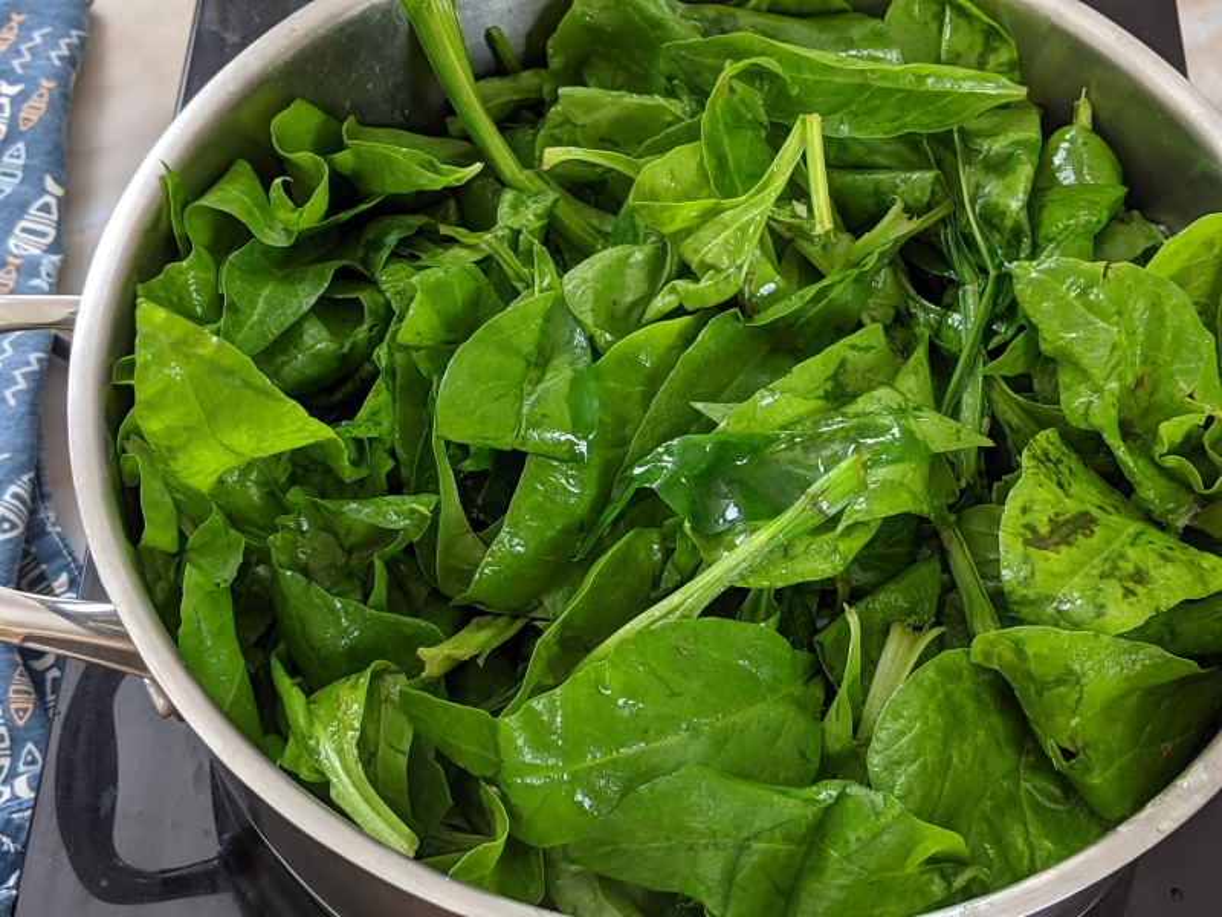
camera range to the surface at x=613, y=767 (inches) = 15
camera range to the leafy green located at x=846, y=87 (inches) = 18
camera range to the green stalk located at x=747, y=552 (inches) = 16
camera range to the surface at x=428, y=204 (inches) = 19
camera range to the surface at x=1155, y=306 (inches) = 17
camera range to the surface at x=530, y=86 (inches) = 20
